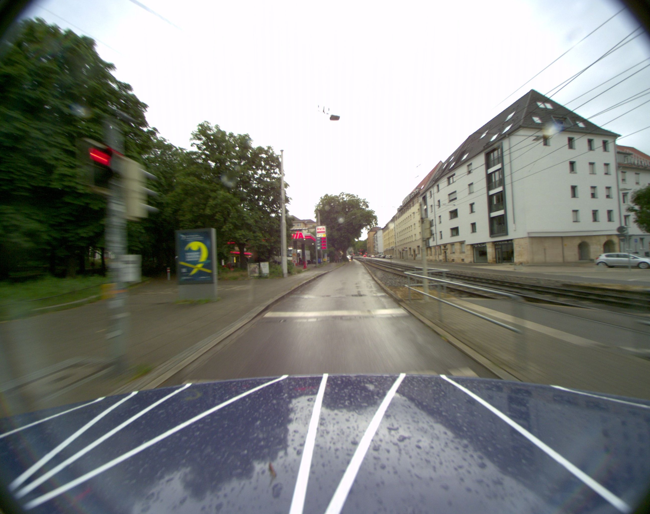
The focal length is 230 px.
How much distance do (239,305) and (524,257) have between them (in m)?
33.1

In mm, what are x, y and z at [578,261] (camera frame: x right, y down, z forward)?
(32461, 287, 29377)

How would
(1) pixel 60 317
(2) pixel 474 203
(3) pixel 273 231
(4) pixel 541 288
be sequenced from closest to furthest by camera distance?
(1) pixel 60 317 → (4) pixel 541 288 → (3) pixel 273 231 → (2) pixel 474 203

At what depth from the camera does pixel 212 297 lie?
8.01 metres

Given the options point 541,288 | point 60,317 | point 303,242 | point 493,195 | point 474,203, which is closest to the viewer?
point 60,317

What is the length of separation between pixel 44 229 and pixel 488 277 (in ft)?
93.2

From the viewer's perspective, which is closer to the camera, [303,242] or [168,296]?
[168,296]

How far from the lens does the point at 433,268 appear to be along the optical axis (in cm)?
2840

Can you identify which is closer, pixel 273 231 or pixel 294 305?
pixel 294 305

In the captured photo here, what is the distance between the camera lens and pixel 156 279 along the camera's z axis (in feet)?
63.9

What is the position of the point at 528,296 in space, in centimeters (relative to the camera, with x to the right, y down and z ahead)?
(837, 152, 946)

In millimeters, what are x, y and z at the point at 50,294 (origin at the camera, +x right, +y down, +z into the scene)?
(-10058, 1250, 8326)

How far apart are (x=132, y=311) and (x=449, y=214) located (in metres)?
45.1

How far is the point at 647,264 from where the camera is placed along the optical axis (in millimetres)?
19896

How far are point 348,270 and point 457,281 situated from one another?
15.1 metres

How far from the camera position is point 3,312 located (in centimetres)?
661

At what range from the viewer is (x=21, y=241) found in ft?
39.2

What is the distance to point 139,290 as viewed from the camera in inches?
497

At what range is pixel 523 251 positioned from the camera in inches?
1078

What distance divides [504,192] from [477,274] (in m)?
17.7

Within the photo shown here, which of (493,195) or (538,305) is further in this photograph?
(493,195)

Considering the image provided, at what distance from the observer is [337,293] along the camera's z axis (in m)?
11.0

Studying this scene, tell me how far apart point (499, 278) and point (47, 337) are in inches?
864
